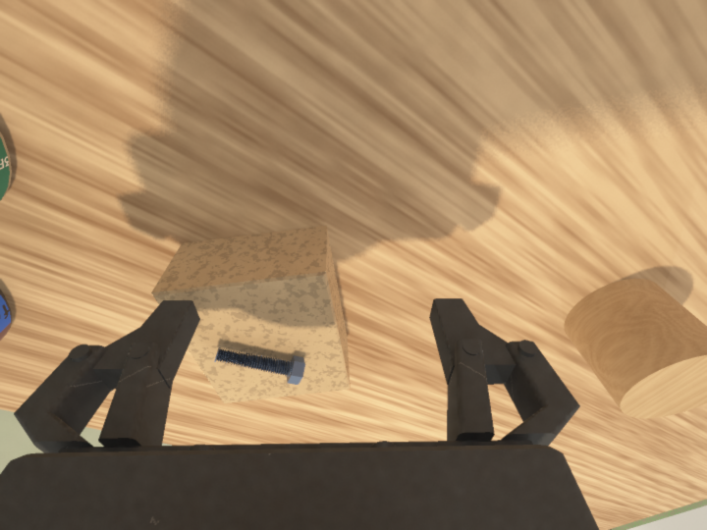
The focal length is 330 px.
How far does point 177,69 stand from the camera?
9.9cm

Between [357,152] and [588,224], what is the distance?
0.104 m

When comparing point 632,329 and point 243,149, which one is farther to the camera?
point 632,329

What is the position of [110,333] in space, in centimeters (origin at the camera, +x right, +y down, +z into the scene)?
(-12.1, 3.4, 16.6)

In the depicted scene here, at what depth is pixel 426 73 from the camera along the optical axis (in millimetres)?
104

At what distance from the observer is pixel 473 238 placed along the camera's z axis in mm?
143

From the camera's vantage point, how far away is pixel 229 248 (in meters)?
0.128

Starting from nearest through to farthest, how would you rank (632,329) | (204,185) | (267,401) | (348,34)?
(348,34)
(204,185)
(632,329)
(267,401)

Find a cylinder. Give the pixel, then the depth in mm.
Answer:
[642, 347], 141 mm

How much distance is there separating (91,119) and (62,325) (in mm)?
109

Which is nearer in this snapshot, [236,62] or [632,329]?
[236,62]

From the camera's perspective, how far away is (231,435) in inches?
9.25

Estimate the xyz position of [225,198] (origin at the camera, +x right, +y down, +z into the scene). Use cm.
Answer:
(-4.8, -2.5, 12.6)

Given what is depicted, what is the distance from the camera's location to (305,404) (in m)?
0.216

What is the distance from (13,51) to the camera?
0.095 meters

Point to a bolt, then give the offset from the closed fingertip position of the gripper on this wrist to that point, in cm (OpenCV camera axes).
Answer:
(265,364), offset (-2.1, 2.4, 2.0)

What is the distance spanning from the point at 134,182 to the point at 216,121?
0.040 metres

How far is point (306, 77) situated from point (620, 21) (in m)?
0.094

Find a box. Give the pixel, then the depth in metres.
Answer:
(263, 310), 0.119 metres

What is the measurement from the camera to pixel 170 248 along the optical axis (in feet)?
0.452
